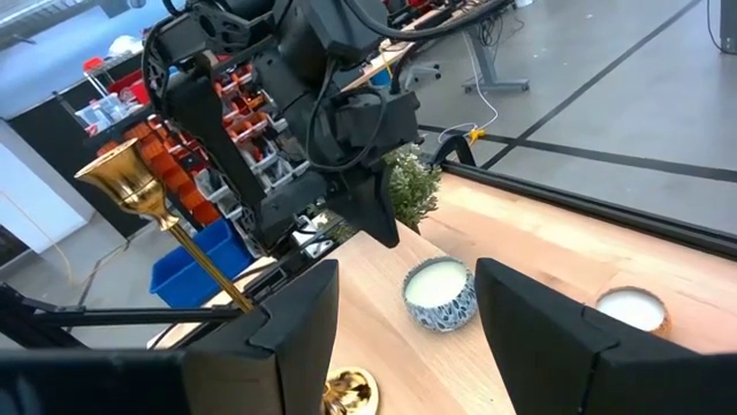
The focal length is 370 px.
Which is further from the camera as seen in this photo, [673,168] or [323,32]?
[673,168]

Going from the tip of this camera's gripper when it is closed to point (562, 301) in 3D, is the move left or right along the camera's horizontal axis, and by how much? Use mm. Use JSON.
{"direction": "right", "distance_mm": 28}

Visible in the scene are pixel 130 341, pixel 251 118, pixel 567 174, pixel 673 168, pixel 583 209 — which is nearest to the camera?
pixel 583 209

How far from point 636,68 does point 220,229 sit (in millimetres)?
2910

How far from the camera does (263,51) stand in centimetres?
31.7

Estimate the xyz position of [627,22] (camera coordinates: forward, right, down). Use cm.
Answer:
(300.6, 209.4, -152.8)

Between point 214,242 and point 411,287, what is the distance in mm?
2292

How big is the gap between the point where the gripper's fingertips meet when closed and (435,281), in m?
0.212

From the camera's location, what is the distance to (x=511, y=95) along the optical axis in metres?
2.941

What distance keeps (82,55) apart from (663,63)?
519.4cm

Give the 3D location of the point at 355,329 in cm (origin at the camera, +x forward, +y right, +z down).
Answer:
(35.8, -1.4, 11.4)

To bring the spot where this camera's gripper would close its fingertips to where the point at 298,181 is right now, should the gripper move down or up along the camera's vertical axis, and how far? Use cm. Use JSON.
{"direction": "up", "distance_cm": 4.0}

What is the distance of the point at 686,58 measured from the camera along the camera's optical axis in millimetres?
2248

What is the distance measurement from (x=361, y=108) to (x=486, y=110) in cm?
291.5

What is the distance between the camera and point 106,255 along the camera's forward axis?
4.052m

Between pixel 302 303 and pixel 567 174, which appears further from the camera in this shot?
pixel 567 174

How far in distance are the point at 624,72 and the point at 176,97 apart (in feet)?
9.436

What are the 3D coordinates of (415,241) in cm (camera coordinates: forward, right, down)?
(42.4, 5.1, 3.6)

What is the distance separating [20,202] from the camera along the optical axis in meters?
4.296

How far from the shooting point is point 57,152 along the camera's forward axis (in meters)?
3.728

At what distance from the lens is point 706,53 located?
7.197 ft

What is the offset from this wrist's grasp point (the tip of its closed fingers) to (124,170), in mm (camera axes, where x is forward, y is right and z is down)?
(70, -130, -38)

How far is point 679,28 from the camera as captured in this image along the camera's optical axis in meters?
2.565

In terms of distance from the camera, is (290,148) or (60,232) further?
(60,232)

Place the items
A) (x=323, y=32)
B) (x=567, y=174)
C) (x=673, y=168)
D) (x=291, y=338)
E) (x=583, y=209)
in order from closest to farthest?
(x=291, y=338) < (x=323, y=32) < (x=583, y=209) < (x=673, y=168) < (x=567, y=174)

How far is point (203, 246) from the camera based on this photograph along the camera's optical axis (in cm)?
236.4

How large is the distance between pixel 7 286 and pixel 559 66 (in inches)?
134.25
